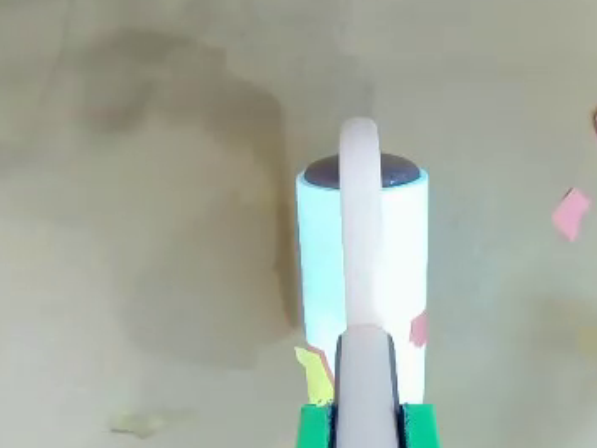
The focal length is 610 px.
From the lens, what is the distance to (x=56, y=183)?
223 mm

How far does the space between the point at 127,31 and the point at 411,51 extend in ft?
0.402

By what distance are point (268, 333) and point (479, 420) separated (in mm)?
158

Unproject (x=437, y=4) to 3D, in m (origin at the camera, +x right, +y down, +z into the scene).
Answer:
(0.061, -0.101, 0.262)

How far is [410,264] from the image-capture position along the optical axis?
0.624 feet

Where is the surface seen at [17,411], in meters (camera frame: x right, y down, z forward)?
(-0.123, 0.078, 0.238)

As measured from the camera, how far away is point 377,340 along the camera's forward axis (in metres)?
0.168

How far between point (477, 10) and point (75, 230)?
202 mm

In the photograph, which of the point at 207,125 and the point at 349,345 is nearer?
the point at 349,345

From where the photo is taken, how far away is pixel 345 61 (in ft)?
0.832

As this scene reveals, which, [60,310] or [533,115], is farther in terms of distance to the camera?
[533,115]

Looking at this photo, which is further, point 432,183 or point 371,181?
point 432,183

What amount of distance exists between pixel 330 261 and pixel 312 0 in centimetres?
11.4

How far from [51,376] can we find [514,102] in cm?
25.2

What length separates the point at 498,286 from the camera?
1.056 ft

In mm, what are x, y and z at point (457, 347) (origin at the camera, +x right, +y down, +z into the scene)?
(86, 67, 322)

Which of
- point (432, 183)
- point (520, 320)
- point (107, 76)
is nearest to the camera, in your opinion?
point (107, 76)

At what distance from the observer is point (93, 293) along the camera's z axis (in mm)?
239

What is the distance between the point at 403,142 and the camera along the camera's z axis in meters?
0.275

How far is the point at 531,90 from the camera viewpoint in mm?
294

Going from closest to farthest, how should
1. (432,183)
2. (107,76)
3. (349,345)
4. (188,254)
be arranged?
(349,345) → (107,76) → (188,254) → (432,183)

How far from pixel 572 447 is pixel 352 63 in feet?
1.070

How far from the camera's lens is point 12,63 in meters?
0.204
